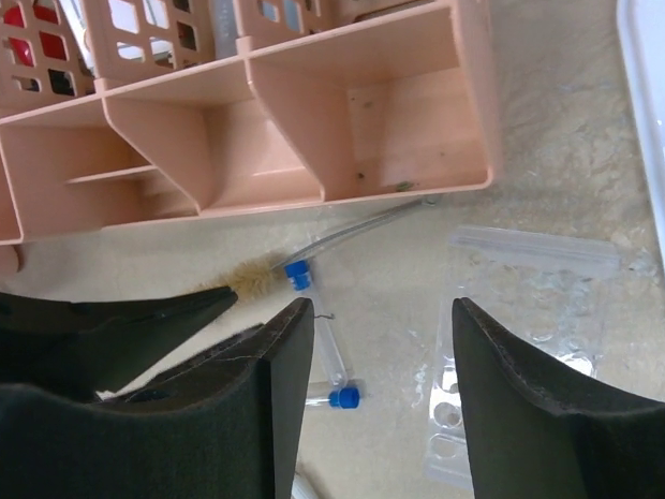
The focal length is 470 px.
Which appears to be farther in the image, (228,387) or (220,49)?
(220,49)

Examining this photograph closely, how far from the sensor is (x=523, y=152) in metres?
0.224

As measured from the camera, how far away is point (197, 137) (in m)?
0.272

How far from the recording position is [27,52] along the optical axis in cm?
28.2

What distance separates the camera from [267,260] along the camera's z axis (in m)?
0.307

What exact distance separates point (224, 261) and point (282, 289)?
1.86 inches

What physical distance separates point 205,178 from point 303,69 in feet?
0.318

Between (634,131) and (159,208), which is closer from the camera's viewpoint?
(634,131)

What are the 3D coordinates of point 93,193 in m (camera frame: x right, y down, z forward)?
(-0.145, -0.034, 0.303)

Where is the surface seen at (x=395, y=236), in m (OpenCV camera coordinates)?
(0.036, -0.007, 0.264)

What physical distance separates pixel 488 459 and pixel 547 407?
0.130 feet

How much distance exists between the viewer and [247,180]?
27.1 centimetres

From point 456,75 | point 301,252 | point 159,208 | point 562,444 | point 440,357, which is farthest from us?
point 159,208

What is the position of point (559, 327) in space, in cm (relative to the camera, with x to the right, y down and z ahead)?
(11.7, 4.0, 22.8)

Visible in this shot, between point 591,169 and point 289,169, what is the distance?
154 millimetres

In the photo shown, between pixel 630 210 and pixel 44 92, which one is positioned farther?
pixel 44 92

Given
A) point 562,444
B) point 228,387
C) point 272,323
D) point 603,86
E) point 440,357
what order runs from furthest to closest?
point 440,357
point 603,86
point 272,323
point 228,387
point 562,444

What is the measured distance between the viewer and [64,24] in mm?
297

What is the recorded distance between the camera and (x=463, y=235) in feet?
0.803

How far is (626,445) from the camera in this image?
0.144ft

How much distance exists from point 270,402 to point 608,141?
197 mm

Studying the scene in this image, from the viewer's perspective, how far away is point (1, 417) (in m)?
0.036

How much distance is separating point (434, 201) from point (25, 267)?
14.22 inches
